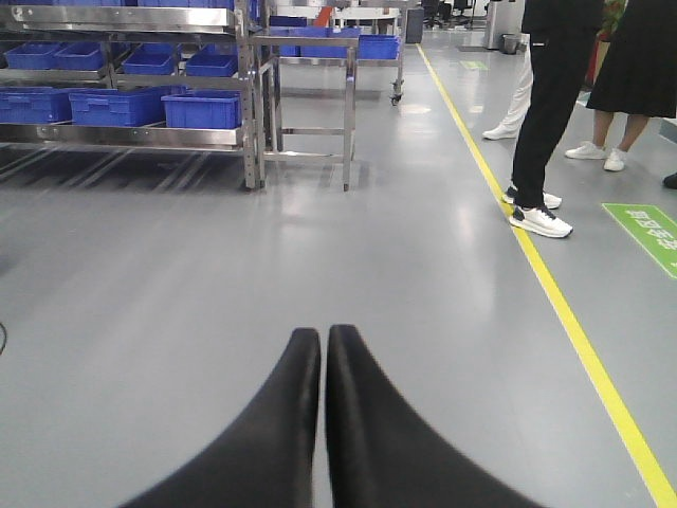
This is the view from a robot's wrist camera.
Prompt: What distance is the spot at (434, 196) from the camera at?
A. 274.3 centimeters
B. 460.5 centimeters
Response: A

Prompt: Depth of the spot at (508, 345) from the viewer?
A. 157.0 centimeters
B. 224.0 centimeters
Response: A

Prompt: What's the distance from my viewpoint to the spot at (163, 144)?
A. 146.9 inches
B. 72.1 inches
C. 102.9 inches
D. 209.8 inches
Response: C

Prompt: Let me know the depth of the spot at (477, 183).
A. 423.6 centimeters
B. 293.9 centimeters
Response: B

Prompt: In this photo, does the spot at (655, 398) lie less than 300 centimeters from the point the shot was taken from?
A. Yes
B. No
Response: A

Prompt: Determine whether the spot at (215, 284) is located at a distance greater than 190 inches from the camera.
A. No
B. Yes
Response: A

